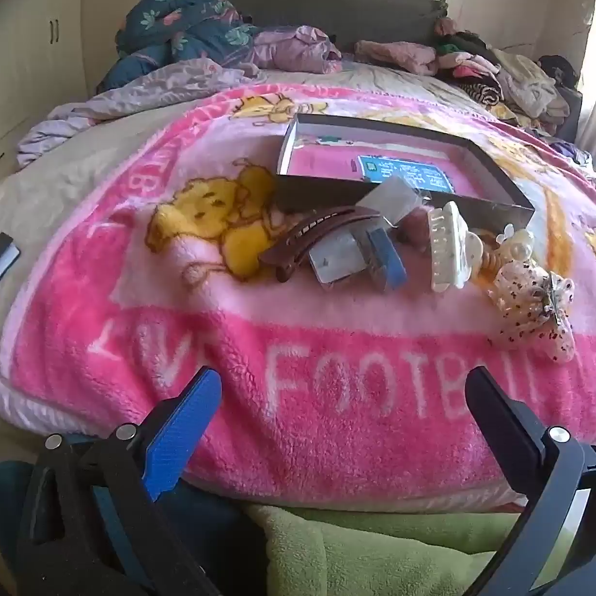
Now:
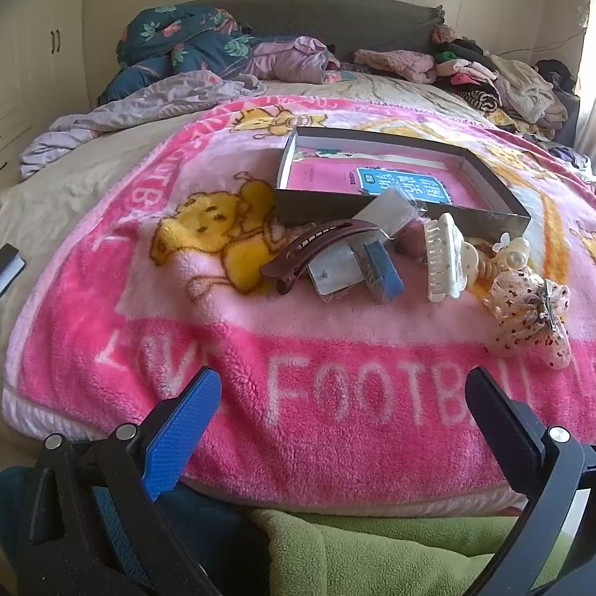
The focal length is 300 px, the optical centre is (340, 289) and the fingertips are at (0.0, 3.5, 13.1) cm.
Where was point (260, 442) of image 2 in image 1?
[258, 435]
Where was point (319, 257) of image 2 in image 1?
[320, 244]
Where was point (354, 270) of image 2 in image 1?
[356, 257]
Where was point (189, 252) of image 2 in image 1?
[185, 238]
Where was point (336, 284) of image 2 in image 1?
[337, 272]
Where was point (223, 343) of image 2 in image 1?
[220, 332]
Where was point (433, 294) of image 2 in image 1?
[436, 284]
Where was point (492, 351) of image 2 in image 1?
[496, 343]
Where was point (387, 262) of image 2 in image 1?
[391, 250]
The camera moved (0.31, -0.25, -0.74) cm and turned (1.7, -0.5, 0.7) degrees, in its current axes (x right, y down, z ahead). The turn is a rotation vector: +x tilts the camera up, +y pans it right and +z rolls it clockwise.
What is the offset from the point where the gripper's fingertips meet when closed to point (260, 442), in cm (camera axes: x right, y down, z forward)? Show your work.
Same point in image 1: (258, 435)
Lens distortion: too large to triangulate
Depth ≈ 17.4 cm
Right of the camera ≈ -5.3 cm
Down from the camera ≈ 10.1 cm
Offset = (right, down, depth) - fingertips = (-5.3, 10.1, 17.4) - (0.0, 3.5, 13.1) = (-5.3, 6.6, 4.3) cm
Is that point where the fingertips would close? no
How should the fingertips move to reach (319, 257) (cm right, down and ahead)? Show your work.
Same point in image 1: (320, 244)
Lens distortion: small
Corrected for the turn = (320, 244) rotated by (-1.7, 0.5, -0.7) degrees = (322, 253)
Disparity in y = 253 - 257 = -4 px, too small to triangulate
Depth ≈ 25.4 cm
Right of the camera = (x - centre x) · depth / focal length = (319 - 340) · 25.4 / 300 = -1.8 cm
Down from the camera = (y - centre y) · depth / focal length = (257 - 289) · 25.4 / 300 = -2.7 cm
Offset = (right, down, depth) - fingertips = (-1.8, -2.7, 25.4) - (0.0, 3.5, 13.1) = (-1.8, -6.2, 12.3) cm
Is that point where the fingertips would close? no
